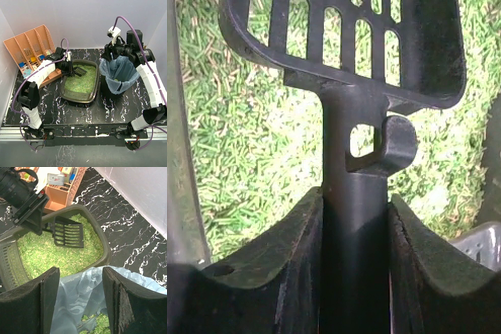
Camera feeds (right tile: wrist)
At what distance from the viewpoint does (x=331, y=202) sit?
0.12 meters

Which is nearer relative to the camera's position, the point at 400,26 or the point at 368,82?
the point at 368,82

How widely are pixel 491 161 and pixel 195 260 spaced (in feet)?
0.77

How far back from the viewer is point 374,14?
175 millimetres

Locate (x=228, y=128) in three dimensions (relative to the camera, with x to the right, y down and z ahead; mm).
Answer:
(-60, -22, 229)

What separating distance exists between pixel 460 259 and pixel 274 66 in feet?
0.26

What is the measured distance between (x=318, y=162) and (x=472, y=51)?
0.13m

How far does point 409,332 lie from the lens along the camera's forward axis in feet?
0.22

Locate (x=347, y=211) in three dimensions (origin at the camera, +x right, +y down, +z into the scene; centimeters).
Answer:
(0.4, 1.3, 12.1)

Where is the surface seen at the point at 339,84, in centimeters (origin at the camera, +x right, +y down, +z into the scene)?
(0.2, -2.7, 12.8)

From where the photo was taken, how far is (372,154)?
0.12m

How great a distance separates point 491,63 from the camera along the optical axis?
0.27 metres

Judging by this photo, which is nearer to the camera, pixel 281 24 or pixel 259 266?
pixel 259 266

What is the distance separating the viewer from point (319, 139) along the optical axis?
0.26m

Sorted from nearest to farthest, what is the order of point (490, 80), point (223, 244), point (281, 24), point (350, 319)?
1. point (350, 319)
2. point (281, 24)
3. point (223, 244)
4. point (490, 80)

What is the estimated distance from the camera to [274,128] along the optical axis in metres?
0.24

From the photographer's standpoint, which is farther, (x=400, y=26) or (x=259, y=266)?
(x=400, y=26)

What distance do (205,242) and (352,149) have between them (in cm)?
8.7

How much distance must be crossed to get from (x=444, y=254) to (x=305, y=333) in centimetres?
3.7

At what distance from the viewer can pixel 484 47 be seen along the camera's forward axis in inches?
10.33

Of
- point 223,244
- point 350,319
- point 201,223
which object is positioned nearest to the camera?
point 350,319

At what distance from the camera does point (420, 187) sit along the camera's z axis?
0.920 ft

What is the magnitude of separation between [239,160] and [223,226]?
0.04 meters
